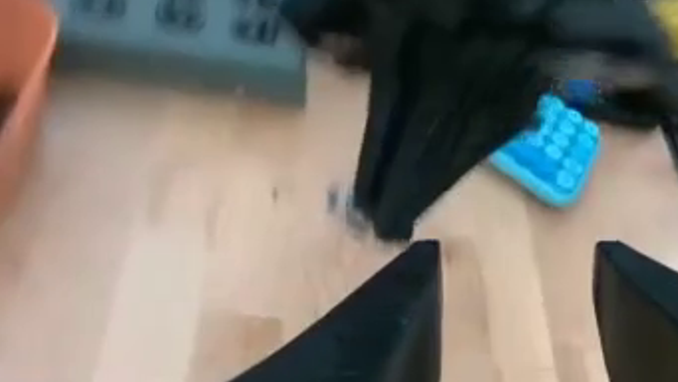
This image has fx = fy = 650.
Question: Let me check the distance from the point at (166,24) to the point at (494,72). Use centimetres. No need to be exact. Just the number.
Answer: 31

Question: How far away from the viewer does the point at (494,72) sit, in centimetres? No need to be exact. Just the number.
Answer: 23

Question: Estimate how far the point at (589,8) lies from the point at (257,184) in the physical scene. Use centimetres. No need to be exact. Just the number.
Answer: 31

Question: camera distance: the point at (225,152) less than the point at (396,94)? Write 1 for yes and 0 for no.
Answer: 0

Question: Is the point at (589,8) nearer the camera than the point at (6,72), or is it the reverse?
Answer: point at (589,8)

